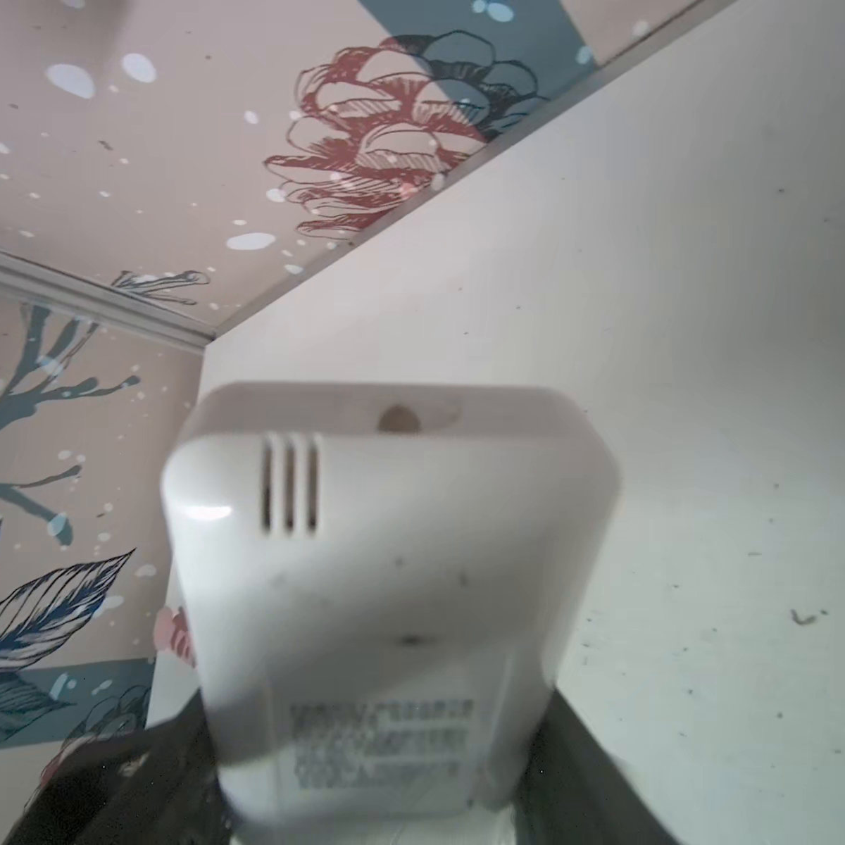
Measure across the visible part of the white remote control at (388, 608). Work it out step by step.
Real size ≈ 5.0 cm
Opposite edges: (186, 608), (579, 608)
Apparent size = 579 - 186 = 393 px
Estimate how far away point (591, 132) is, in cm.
27.5
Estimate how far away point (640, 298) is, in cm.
23.5
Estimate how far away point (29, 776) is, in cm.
59.1
